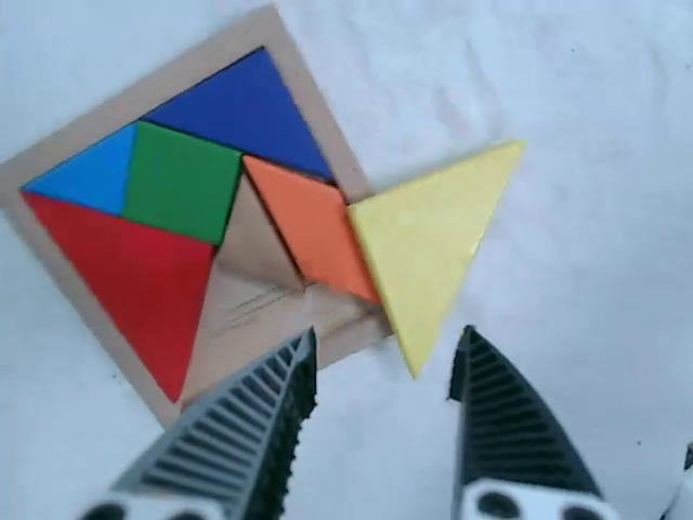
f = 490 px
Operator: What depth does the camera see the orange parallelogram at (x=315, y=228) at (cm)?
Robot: The range from the camera to the orange parallelogram at (x=315, y=228) is 17.2 cm.
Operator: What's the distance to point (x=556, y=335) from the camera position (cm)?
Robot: Looking through the camera, point (x=556, y=335) is about 19.4 cm away.
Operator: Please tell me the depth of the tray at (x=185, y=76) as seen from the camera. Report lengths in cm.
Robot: The tray at (x=185, y=76) is at a depth of 16.8 cm.
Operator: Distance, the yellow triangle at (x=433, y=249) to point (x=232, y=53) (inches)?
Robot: Taking depth into account, the yellow triangle at (x=433, y=249) and point (x=232, y=53) are 3.8 in apart.
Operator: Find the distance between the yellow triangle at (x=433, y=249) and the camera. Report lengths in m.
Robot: In this image, the depth of the yellow triangle at (x=433, y=249) is roughly 0.174 m.
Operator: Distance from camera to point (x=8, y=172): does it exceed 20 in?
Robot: No.
